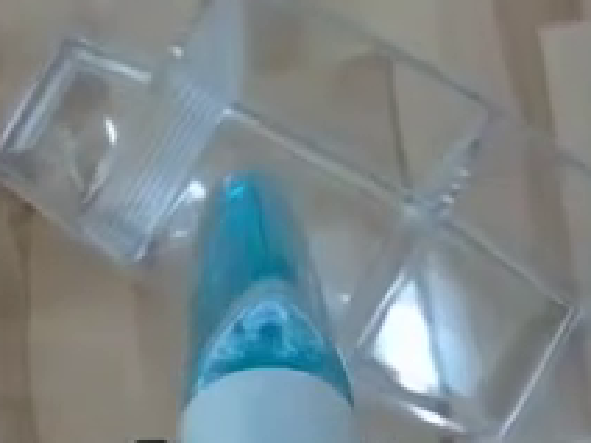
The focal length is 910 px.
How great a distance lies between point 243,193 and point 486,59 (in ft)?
0.481

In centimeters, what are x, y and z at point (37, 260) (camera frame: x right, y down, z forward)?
(-7.9, 1.2, 26.9)

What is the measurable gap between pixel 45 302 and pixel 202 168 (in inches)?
2.46

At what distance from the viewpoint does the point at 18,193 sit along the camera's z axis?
0.272 m

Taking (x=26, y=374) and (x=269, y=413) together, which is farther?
(x=26, y=374)

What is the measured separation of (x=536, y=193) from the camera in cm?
28.1

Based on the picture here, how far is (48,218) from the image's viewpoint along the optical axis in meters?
0.271

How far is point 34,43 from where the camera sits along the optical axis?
0.282m

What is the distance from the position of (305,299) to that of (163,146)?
160mm

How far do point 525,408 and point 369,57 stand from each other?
0.115 m

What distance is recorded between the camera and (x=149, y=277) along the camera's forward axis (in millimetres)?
270

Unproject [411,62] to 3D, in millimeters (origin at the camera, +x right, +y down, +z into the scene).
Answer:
(34, -47, 287)

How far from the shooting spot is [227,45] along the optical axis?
28.5cm

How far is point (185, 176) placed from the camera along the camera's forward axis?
10.87 inches

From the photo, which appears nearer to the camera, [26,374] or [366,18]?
[26,374]

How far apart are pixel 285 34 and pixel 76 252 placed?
9.2cm

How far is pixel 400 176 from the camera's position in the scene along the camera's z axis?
0.280 m

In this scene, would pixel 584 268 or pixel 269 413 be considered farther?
pixel 584 268

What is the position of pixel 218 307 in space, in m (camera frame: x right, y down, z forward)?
(-0.011, 0.012, 0.125)

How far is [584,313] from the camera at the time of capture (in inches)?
10.81

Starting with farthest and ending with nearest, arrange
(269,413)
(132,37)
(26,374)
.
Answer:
(132,37) → (26,374) → (269,413)

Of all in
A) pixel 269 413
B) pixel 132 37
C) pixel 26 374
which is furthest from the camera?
pixel 132 37
